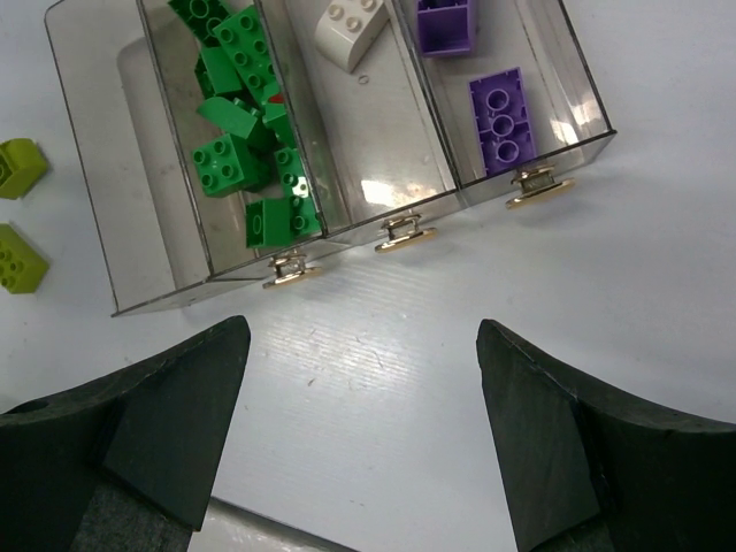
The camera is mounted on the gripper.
(1) Turn the picture upside down. Is the yellow-green lego at (24, 166) now to the left or right of the dark green lego at (228, 169)?
A) left
B) right
Solution: B) right
(2) Would the claim 'the purple brick at (497, 97) sits to the left of the dark green lego at (228, 169) from the camera's view' be accurate?
A) no
B) yes
Solution: A) no
(3) Would nudging the camera rightward bring the yellow-green lego at (24, 166) closer to the middle of the view?
A) no
B) yes
Solution: A) no
(4) To close the gap between the white lego at (351, 23) and the purple brick at (497, 97) by moving only the white lego at (351, 23), which way should the arm slide it in the image, left or right?
A) right
B) left
Solution: A) right
